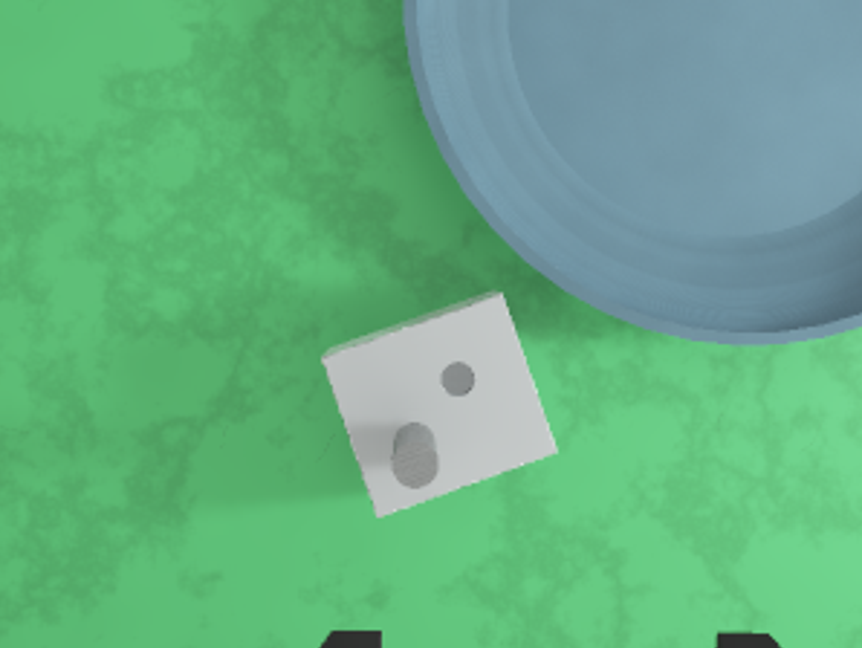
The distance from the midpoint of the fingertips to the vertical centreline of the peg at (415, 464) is 0.7 inches.
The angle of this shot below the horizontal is 86 deg.
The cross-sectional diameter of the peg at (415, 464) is 0.5 inches.
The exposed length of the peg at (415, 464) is 1.3 inches.
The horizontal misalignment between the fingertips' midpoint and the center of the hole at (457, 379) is 0.6 inches.
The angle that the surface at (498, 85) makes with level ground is 22 deg.
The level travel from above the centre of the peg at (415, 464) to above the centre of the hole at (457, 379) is 1.0 inches.
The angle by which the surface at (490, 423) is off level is 0 deg.
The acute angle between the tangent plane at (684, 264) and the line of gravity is 66 deg.
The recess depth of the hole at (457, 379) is 0.2 inches.
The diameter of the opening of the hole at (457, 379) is 0.4 inches.
